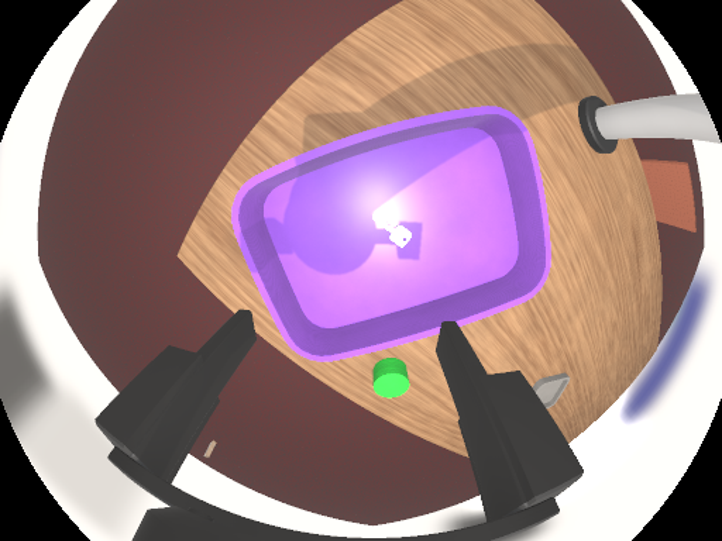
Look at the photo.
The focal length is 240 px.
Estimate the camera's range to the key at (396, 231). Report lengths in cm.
I'd estimate 24.5 centimeters.
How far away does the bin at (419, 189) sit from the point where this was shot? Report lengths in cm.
23.3 centimeters from the camera.
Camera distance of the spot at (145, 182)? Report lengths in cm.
About 106.5 centimeters.
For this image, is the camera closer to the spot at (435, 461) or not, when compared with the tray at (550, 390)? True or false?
false
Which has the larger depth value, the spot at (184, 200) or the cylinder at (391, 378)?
That would be the spot at (184, 200).
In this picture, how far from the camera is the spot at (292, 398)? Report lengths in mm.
The spot at (292, 398) sits about 1541 millimeters away.
